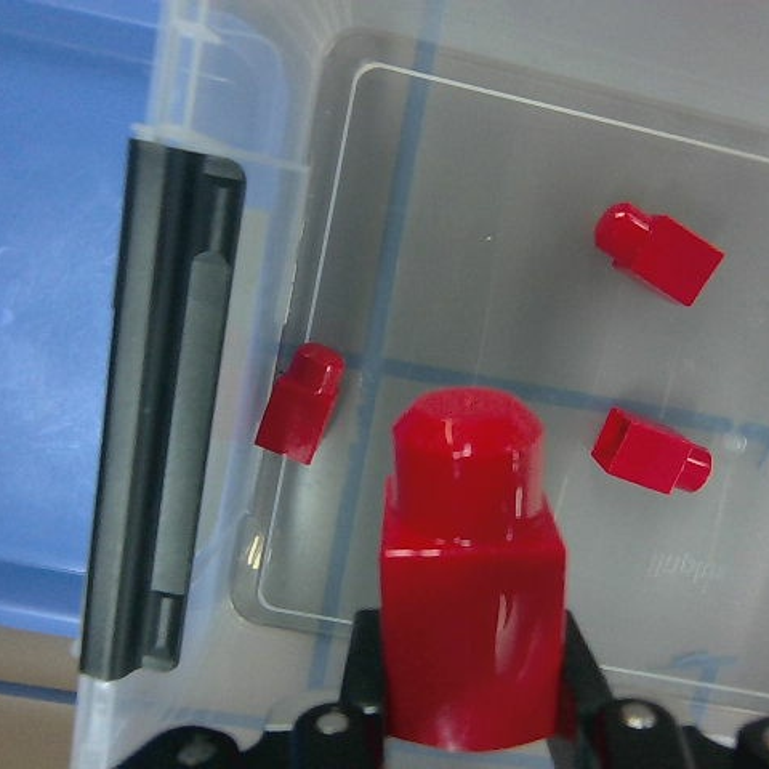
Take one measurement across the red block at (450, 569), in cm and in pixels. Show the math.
Physical size ~ 3.3 cm
Endpoints: (382, 569), (564, 569)
Size in pixels = 564 - 382 = 182 px
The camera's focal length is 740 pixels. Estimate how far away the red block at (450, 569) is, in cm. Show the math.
Distance = focal length * physical size / size in pixels = 740 * 3.3 / 182 = 13.4 cm
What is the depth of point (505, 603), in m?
0.13
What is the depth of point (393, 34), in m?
0.35
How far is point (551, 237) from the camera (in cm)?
37.1
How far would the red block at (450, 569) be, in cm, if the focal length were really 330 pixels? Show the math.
Distance = focal length * physical size / size in pixels = 330 * 3.3 / 182 = 6.0 cm
